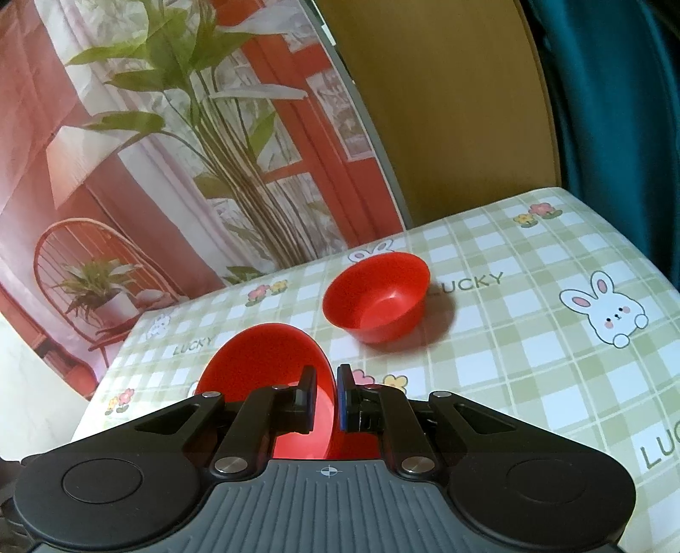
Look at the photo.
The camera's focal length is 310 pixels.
red bowl visible?
yes

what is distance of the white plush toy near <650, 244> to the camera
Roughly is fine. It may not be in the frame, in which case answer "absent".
absent

The printed backdrop near <170, 170> further away than the spot at <513, 85>? It may not be in the frame, in which case answer "absent".
yes

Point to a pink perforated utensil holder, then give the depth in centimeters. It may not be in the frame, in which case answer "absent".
absent

camera to the spot at <351, 23> distance pls
Roughly is fine.
34 cm

